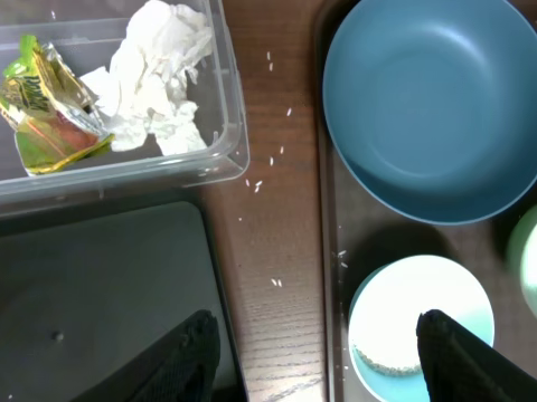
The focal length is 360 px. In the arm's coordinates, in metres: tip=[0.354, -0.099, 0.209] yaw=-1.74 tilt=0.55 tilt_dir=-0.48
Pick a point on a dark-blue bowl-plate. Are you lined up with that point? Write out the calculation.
Dark-blue bowl-plate: at (441, 102)
Spot straight below the gripper: (266, 257)
Error right in the picture ≈ 0.156 m
Error up in the picture ≈ 0.141 m
Picture right, in the arm's axes = (cos(yaw), sin(yaw)) = (cos(-1.74), sin(-1.74)) = (-0.168, -0.986)
Picture up, in the arm's axes = (-sin(yaw), cos(yaw)) = (0.986, -0.168)
Move = error right × picture right + error up × picture up = 0.156 × (-0.168, -0.986) + 0.141 × (0.986, -0.168) = (0.113, -0.178) m
Goal = tip + move = (0.354, -0.099) + (0.113, -0.178) = (0.467, -0.277) m
Length of the move = √(0.113² + (-0.178)²) = 0.211 m
Lined up (within 0.02 m)? 0.211 ≥ 0.02, so no
